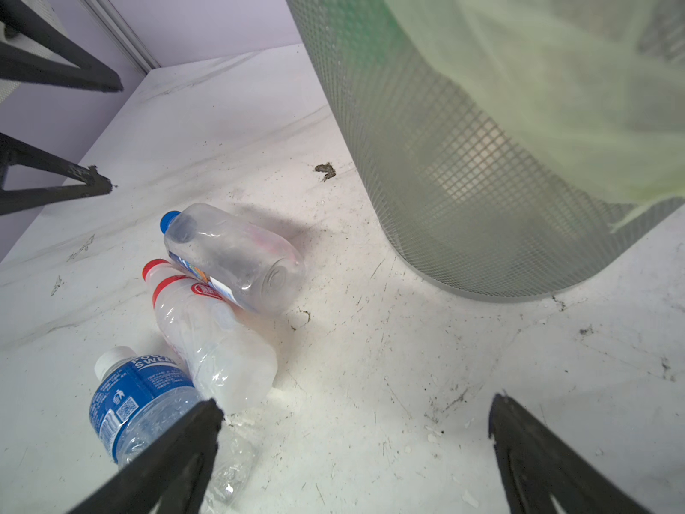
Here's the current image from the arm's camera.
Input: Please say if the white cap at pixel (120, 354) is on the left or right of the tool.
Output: left
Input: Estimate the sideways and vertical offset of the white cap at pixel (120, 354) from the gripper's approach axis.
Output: 7.9 inches to the left / 3.9 inches down
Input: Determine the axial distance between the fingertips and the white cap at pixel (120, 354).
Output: 4.8 inches
